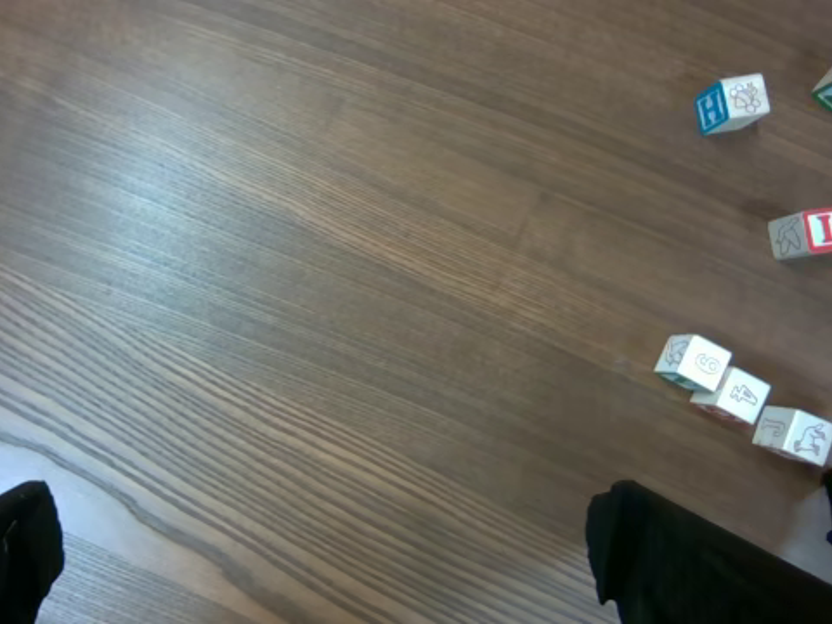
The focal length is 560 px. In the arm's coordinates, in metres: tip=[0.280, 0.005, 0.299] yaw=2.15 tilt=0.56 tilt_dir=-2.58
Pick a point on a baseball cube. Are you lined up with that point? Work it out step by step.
Baseball cube: pixel (796, 434)
Spot straight below the gripper: (326, 403)
Gap right in the picture: about 0.319 m
Gap up in the picture: about -0.017 m
Picture right, in the arm's axes = (cos(yaw), sin(yaw)) = (cos(2.15), sin(2.15)) = (-0.547, 0.837)
Picture up, in the arm's axes = (-sin(yaw), cos(yaw)) = (-0.837, -0.547)
Move = gap right * picture right + gap up * picture up = 0.319 * (-0.547, 0.837) + (-0.017) * (-0.837, -0.547) = (-0.160, 0.276) m
Goal = tip + move = (0.280, 0.005) + (-0.160, 0.276) = (0.120, 0.281) m
Distance to move = sqrt((-0.160)^2 + 0.276^2) = 0.319 m
Lined up (within 0.02 m)? 0.319 >= 0.02, so no
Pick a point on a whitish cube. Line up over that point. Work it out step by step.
Whitish cube: pixel (735, 401)
Spot straight below the gripper: (326, 403)
Gap right in the picture: about 0.281 m
Gap up in the picture: about 0.005 m
Picture right, in the arm's axes = (cos(yaw), sin(yaw)) = (cos(2.15), sin(2.15)) = (-0.547, 0.837)
Picture up, in the arm's axes = (-sin(yaw), cos(yaw)) = (-0.837, -0.547)
Move = gap right * picture right + gap up * picture up = 0.281 * (-0.547, 0.837) + 0.005 * (-0.837, -0.547) = (-0.158, 0.232) m
Goal = tip + move = (0.280, 0.005) + (-0.158, 0.232) = (0.122, 0.237) m
Distance to move = sqrt((-0.158)^2 + 0.232^2) = 0.281 m
Already lined up (within 0.02 m)? 0.281 >= 0.02, so no
